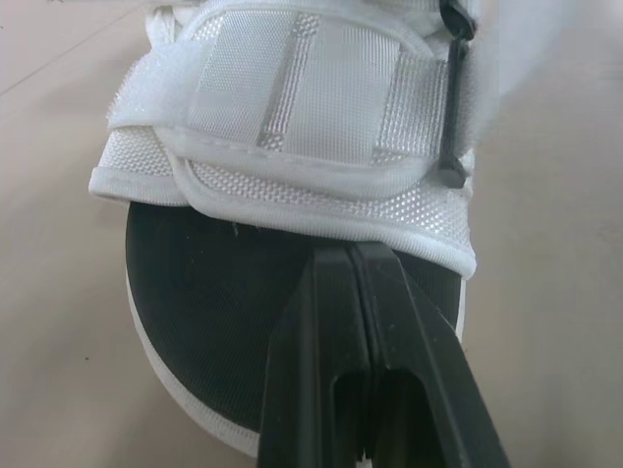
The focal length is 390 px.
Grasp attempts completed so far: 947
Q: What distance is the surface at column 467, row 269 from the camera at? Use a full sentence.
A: The z-distance from the camera to the surface at column 467, row 269 is 100 mm.
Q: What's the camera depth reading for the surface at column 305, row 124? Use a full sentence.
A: Seen from the camera, the surface at column 305, row 124 lies at a depth of 92 mm.
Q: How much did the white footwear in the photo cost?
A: The photo can't show what the footwear cost, so I can't tell.
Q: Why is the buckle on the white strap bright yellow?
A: The buckle isn't bright yellow; it is black.
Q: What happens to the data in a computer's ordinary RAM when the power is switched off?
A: The data in ordinary RAM is lost when the power is switched off.
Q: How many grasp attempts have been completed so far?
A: 947 grasp attempts have been completed so far.
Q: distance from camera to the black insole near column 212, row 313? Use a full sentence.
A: The camera depth at the black insole near column 212, row 313 is 94 mm.
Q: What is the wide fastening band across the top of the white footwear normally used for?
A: It is normally used to hold the footwear snugly on the foot.
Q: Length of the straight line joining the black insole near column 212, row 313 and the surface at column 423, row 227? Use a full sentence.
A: A straight line from the black insole near column 212, row 313 to the surface at column 423, row 227 would be 55 mm long.
